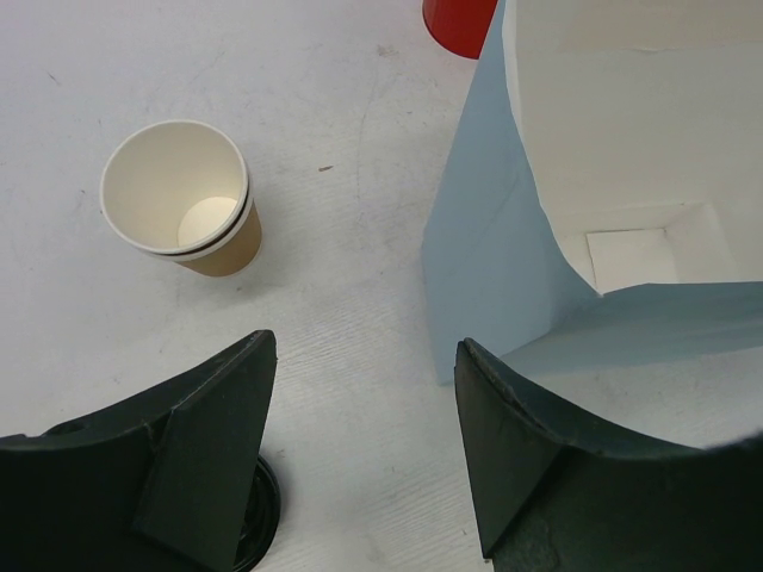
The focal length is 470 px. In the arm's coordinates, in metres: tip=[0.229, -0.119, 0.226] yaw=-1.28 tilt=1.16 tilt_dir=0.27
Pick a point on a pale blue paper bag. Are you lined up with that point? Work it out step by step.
Pale blue paper bag: pixel (513, 227)
Going straight down, the gripper lands at: (365, 389)
Error right in the picture ≈ 0.046 m
Error up in the picture ≈ 0.035 m
Picture right, in the arm's axes = (cos(yaw), sin(yaw)) = (cos(-1.28), sin(-1.28)) = (0.287, -0.958)
Picture up, in the arm's axes = (-sin(yaw), cos(yaw)) = (0.958, 0.287)
Move = error right × picture right + error up × picture up = 0.046 × (0.287, -0.958) + 0.035 × (0.958, 0.287) = (0.047, -0.034) m
Goal = tip + move = (0.229, -0.119) + (0.047, -0.034) = (0.276, -0.153) m
Length of the move = √(0.047² + (-0.034)²) = 0.058 m
Lined up (within 0.02 m)? 0.058 ≥ 0.02, so no
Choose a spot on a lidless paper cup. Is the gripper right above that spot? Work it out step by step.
Lidless paper cup: pixel (179, 197)
Going straight down, the gripper lands at: (365, 389)
Error right in the picture ≈ -0.139 m
Error up in the picture ≈ 0.135 m
Picture right, in the arm's axes = (cos(yaw), sin(yaw)) = (cos(-1.28), sin(-1.28)) = (0.287, -0.958)
Picture up, in the arm's axes = (-sin(yaw), cos(yaw)) = (0.958, 0.287)
Move = error right × picture right + error up × picture up = -0.139 × (0.287, -0.958) + 0.135 × (0.958, 0.287) = (0.089, 0.172) m
Goal = tip + move = (0.229, -0.119) + (0.089, 0.172) = (0.318, 0.053) m
Length of the move = √(0.089² + 0.172²) = 0.194 m
Lined up (within 0.02 m)? 0.194 ≥ 0.02, so no
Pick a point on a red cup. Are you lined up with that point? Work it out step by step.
Red cup: pixel (459, 18)
Going straight down, the gripper lands at: (365, 389)
Error right in the picture ≈ 0.075 m
Error up in the picture ≈ 0.303 m
Picture right, in the arm's axes = (cos(yaw), sin(yaw)) = (cos(-1.28), sin(-1.28)) = (0.287, -0.958)
Picture up, in the arm's axes = (-sin(yaw), cos(yaw)) = (0.958, 0.287)
Move = error right × picture right + error up × picture up = 0.075 × (0.287, -0.958) + 0.303 × (0.958, 0.287) = (0.312, 0.015) m
Goal = tip + move = (0.229, -0.119) + (0.312, 0.015) = (0.541, -0.104) m
Length of the move = √(0.312² + 0.015²) = 0.312 m
Lined up (within 0.02 m)? 0.312 ≥ 0.02, so no
